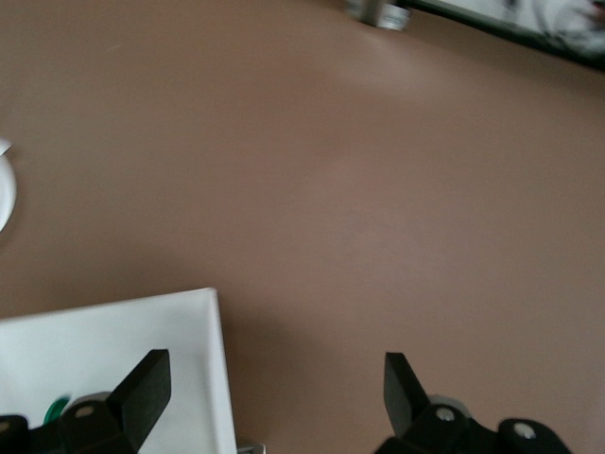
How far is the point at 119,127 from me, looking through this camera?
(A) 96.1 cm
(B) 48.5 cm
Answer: B
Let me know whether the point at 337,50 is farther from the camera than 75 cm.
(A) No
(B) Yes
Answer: A
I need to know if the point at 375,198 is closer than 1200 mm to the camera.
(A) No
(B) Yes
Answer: B
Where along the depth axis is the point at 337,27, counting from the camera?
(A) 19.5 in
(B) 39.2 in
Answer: A
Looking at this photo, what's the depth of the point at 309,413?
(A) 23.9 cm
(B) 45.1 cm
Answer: B
